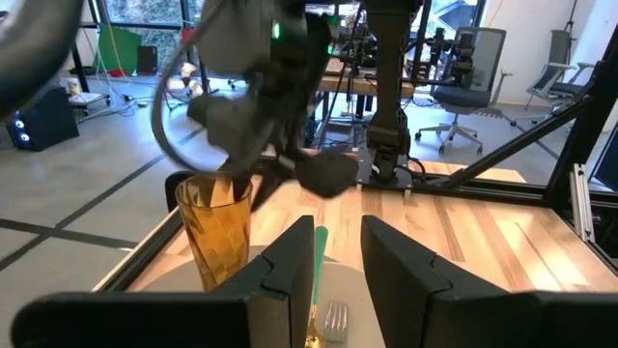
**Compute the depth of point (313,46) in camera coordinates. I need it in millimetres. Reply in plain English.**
Point (313,46) sits about 282 mm away.

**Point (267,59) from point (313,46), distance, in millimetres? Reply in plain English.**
Straight line: 63 mm.

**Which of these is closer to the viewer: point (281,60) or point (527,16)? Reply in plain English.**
Point (281,60) is nearer the lens.

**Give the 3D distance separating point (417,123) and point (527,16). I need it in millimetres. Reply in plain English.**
They're about 1756 mm apart.

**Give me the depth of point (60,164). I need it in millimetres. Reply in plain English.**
Looks like 2525 mm.

